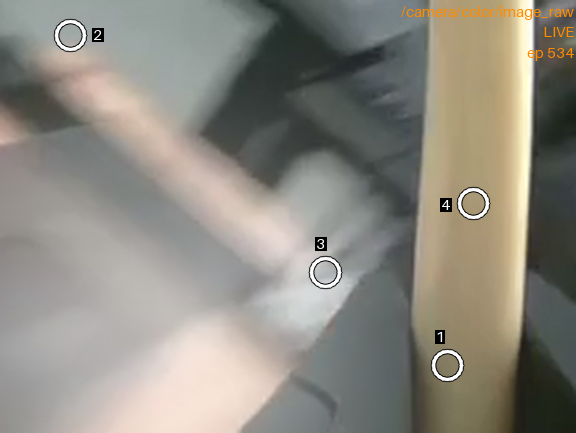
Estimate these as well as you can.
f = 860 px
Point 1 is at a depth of 8.6 cm.
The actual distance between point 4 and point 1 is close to 1.7 cm.
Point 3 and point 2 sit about 233.6 cm from each other.
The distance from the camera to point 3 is 73.6 cm.
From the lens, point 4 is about 8.1 cm away.
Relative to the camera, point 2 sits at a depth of 285.8 cm.
